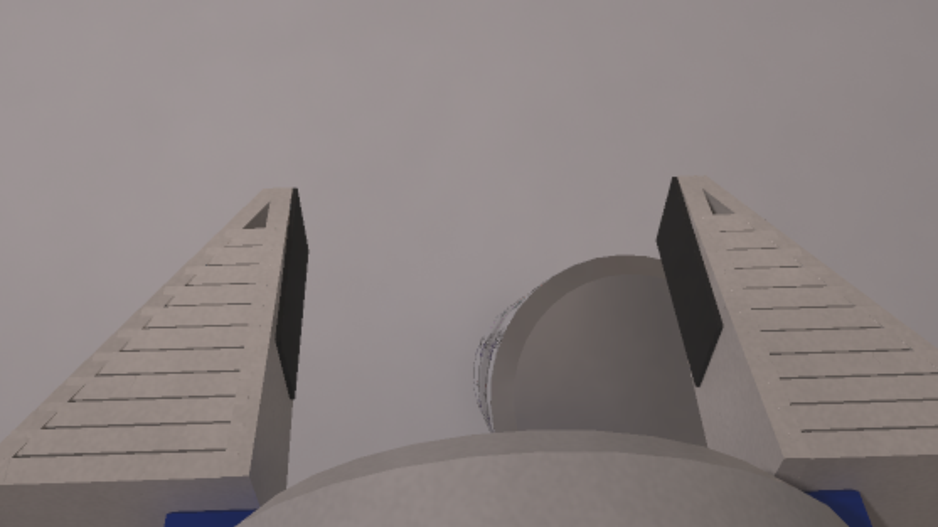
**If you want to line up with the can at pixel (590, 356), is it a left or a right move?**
Right

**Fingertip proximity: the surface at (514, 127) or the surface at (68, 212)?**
The surface at (514, 127)

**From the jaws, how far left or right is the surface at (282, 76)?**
Left: 2.3 in

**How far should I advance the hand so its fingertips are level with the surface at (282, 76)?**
Approximately 5.7 in

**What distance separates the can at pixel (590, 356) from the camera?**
Approximately 6.3 in

